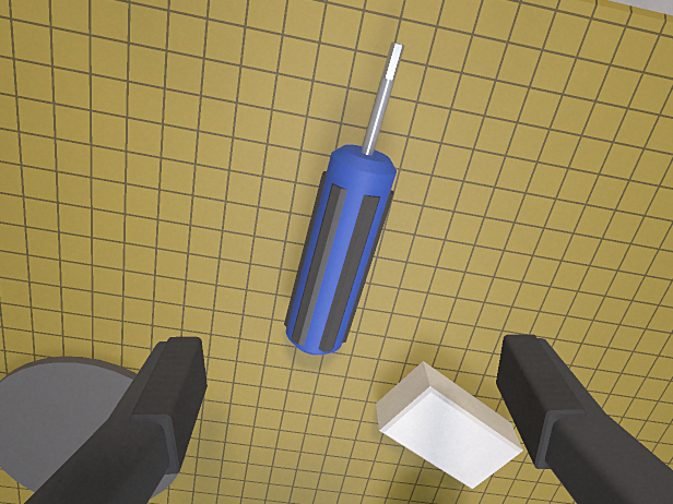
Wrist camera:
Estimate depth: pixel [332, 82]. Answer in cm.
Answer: About 16.2 cm from the camera.
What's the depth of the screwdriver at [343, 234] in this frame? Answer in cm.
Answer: Its depth is about 16.1 cm.
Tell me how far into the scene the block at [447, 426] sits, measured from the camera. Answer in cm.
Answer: Roughly 20.3 cm.
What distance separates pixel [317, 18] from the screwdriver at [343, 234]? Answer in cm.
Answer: I get 6.6 cm.
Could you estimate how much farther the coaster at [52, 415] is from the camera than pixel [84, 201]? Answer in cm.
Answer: By about 3.7 cm.
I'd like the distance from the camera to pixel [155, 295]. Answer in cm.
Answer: Close to 19.5 cm.
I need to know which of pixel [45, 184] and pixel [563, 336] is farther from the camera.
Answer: pixel [563, 336]
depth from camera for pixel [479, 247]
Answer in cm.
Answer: The camera is 18.8 cm from pixel [479, 247].
